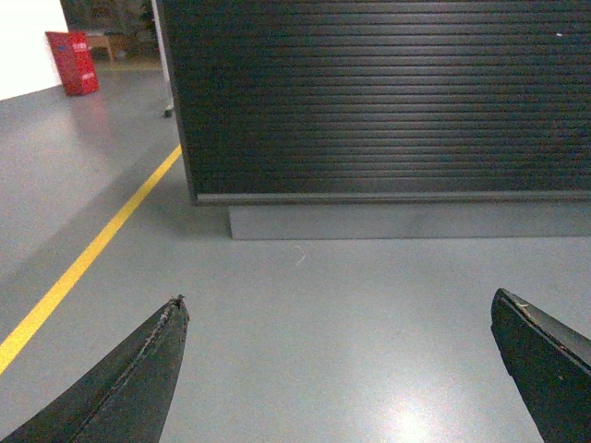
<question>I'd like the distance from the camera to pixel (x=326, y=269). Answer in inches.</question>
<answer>40 in.</answer>
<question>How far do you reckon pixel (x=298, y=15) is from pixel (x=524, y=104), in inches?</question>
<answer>23 in.</answer>
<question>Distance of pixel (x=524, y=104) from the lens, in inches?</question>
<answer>36 in.</answer>
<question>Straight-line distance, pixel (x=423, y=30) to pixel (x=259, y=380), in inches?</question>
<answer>33 in.</answer>
